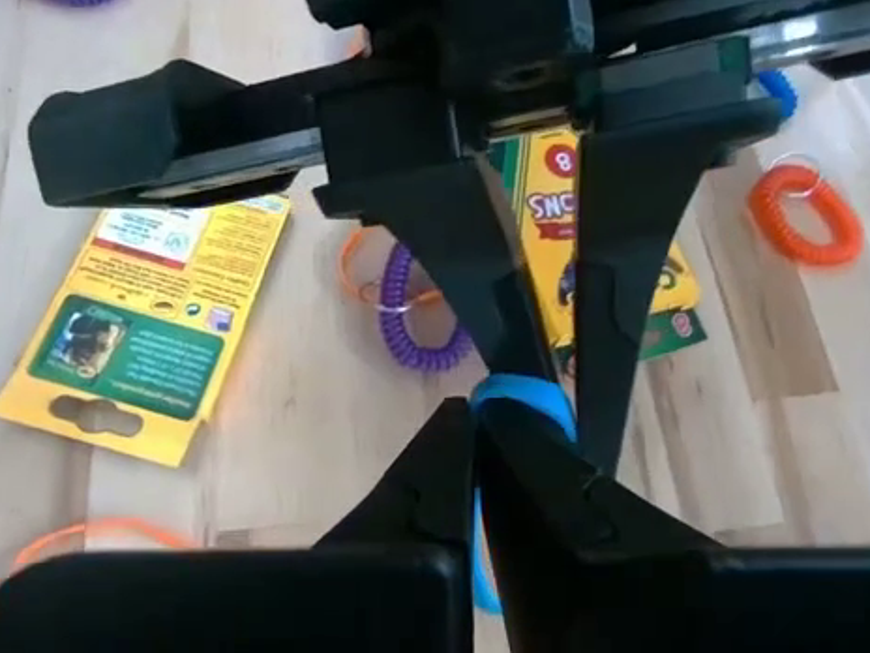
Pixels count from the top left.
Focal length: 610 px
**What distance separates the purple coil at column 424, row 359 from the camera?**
0.240 m, roughly.

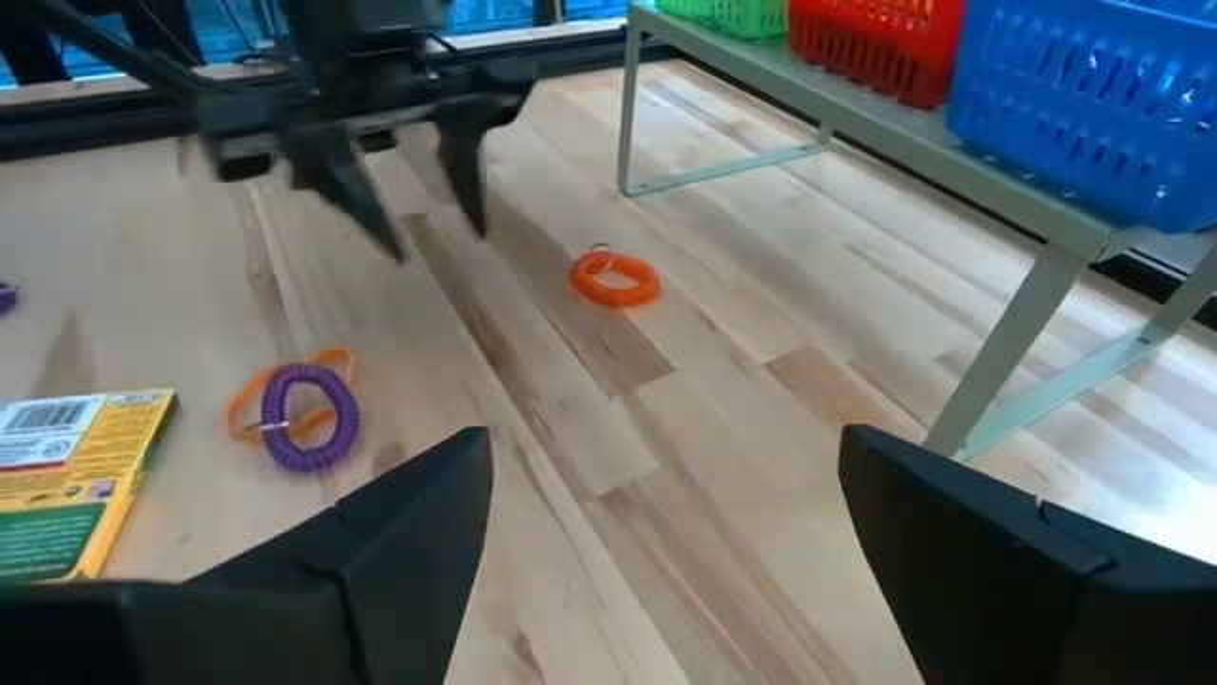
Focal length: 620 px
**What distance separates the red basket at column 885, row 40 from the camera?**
0.271 m, roughly.

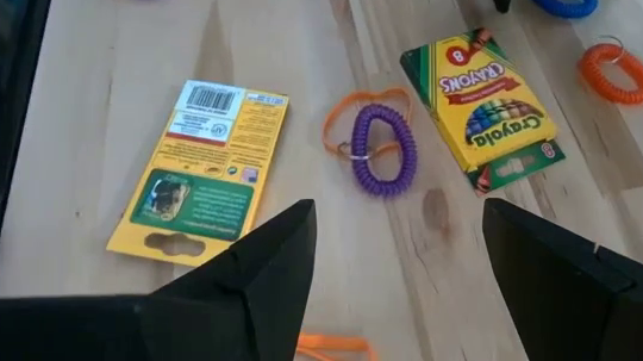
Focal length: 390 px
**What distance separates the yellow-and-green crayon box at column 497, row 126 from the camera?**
0.254 m, roughly.

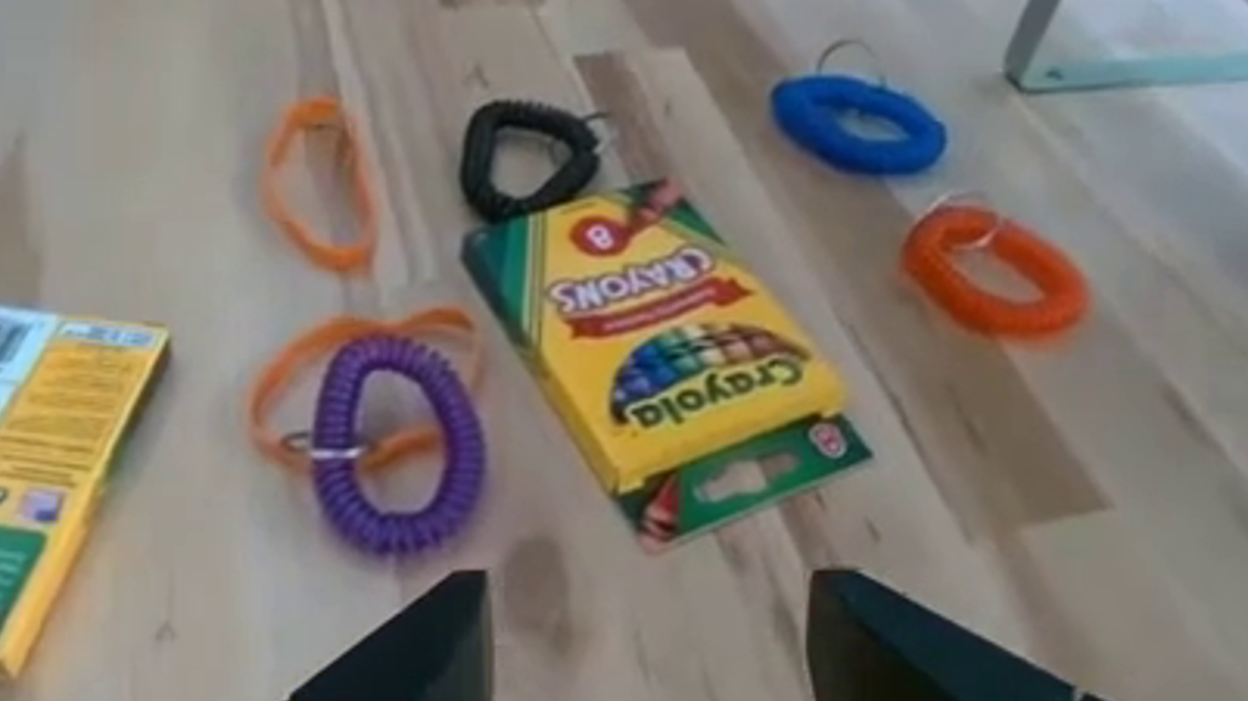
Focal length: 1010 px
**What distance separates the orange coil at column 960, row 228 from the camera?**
0.320 m, roughly.

